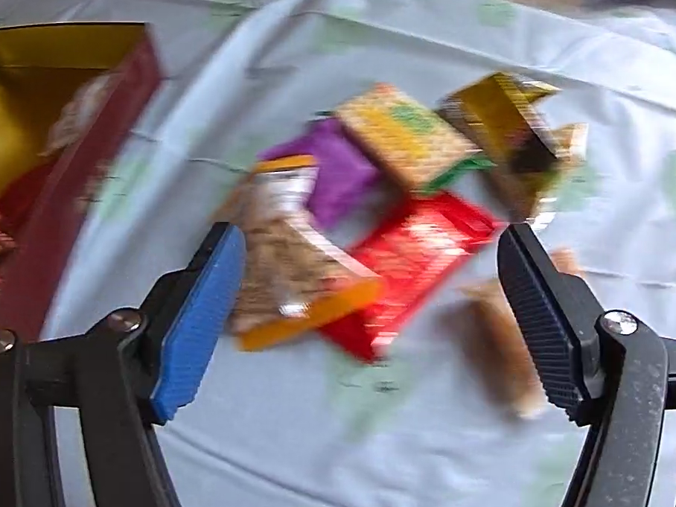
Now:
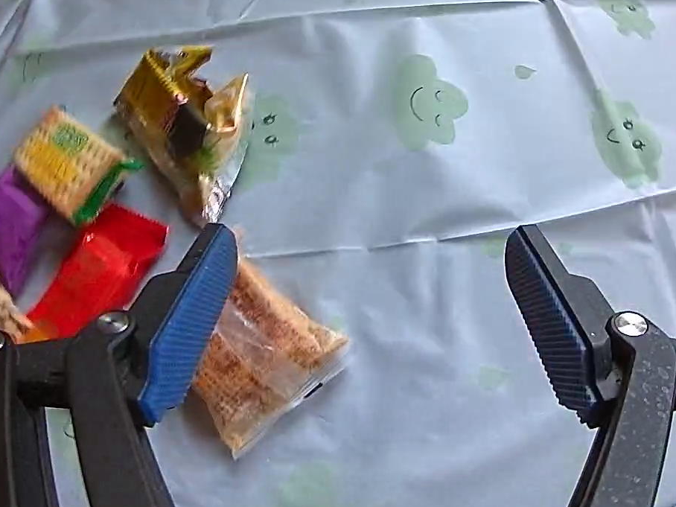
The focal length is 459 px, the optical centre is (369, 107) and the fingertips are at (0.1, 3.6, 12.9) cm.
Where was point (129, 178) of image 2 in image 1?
[466, 171]
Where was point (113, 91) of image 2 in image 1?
[442, 89]
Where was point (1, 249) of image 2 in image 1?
[320, 193]
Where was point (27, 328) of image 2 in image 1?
[357, 274]
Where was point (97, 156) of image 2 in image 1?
[450, 145]
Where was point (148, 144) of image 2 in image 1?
[482, 149]
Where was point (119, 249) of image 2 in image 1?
[455, 228]
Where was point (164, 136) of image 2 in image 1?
[509, 148]
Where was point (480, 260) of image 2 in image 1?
out of view
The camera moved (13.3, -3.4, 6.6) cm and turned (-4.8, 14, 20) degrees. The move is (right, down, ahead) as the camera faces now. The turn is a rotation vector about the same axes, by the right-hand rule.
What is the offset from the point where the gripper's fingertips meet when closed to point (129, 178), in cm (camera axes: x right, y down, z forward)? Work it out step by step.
Same point in image 1: (466, 171)
Lens distortion: too large to triangulate
Depth ≈ 24.4 cm
Right of the camera ≈ -14.3 cm
Down from the camera ≈ 4.2 cm
From the fingertips = (right, down, depth) - fingertips = (-14.3, 4.2, 24.4) - (0.1, 3.6, 12.9) = (-14.4, 0.6, 11.5) cm
Between the fingers? no
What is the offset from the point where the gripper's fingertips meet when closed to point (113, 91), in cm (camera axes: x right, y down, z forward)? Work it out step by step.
Same point in image 1: (442, 89)
Lens distortion: too large to triangulate
Depth ≈ 28.5 cm
Right of the camera ≈ -17.9 cm
Down from the camera ≈ -1.1 cm
From the fingertips = (right, down, depth) - fingertips = (-17.9, -1.1, 28.5) - (0.1, 3.6, 12.9) = (-18.0, -4.7, 15.6) cm
Between the fingers? no
